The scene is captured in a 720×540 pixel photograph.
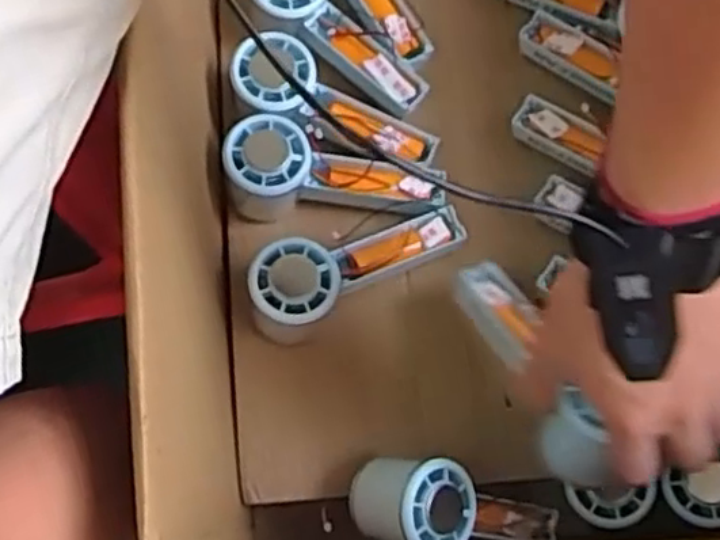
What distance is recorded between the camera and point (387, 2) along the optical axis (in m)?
0.642

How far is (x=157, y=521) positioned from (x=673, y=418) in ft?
0.808

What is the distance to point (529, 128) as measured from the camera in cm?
62.7

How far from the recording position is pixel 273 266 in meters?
0.554

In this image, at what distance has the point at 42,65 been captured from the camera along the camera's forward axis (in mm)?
325

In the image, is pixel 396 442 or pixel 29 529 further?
pixel 396 442

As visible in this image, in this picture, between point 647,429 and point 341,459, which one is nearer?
point 647,429

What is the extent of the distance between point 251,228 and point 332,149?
0.271 ft

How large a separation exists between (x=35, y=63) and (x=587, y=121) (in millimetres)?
399

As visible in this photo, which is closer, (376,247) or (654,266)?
(654,266)

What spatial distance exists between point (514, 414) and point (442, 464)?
0.091 metres

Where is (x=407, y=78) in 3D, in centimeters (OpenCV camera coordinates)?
(3.4, -13.9, 63.6)

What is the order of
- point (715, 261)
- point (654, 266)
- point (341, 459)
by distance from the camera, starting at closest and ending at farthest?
1. point (654, 266)
2. point (715, 261)
3. point (341, 459)

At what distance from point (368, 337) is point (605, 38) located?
27.0 centimetres

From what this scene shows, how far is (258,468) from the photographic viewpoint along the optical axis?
577 mm

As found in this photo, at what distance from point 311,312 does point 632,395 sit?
210 mm

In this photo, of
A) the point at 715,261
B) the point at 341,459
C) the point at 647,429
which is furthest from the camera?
the point at 341,459

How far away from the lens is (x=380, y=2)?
2.106ft

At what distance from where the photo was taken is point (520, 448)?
58.6 centimetres

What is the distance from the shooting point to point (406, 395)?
606 mm

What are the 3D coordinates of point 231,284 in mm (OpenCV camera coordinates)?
(-91, 10, 620)

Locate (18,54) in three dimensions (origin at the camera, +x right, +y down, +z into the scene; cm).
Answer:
(-12.2, -7.7, 31.1)

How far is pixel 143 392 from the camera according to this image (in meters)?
0.377
